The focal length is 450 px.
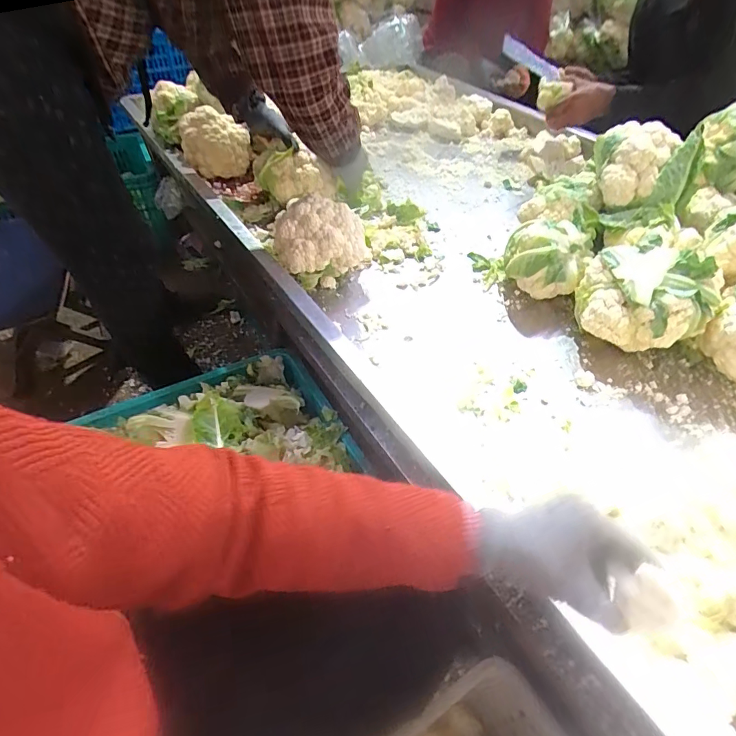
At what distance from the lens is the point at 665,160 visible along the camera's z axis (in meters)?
0.769

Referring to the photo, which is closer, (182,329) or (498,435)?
(498,435)

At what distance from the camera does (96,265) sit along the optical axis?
0.738 m

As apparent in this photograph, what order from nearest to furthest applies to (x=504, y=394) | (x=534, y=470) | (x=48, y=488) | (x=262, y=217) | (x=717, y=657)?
(x=48, y=488) < (x=717, y=657) < (x=534, y=470) < (x=504, y=394) < (x=262, y=217)

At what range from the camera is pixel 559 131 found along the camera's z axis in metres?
1.181

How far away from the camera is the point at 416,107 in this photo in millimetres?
1393

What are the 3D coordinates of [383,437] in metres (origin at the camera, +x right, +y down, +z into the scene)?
(0.021, 0.092, 0.593)

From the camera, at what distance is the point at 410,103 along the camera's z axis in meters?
1.382

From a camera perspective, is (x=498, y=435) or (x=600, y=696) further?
(x=498, y=435)

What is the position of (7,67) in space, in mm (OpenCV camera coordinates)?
(-434, -362, 537)

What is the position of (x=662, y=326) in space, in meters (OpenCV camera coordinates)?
(0.426, -0.060, 0.647)

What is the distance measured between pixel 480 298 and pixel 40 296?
1.102 m

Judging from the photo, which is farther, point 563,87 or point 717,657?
point 563,87

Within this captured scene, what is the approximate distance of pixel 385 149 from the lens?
1255 millimetres

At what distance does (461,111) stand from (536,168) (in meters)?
0.323

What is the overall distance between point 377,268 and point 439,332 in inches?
7.93

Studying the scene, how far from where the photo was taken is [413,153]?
1.206 meters

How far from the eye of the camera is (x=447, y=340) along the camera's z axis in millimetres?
748

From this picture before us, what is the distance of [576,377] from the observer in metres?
0.696

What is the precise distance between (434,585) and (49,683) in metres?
0.251

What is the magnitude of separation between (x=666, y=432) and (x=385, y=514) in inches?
20.26

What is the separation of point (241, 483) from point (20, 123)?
1.979ft

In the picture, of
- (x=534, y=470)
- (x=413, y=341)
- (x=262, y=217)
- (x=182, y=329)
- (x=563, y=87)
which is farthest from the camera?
(x=182, y=329)
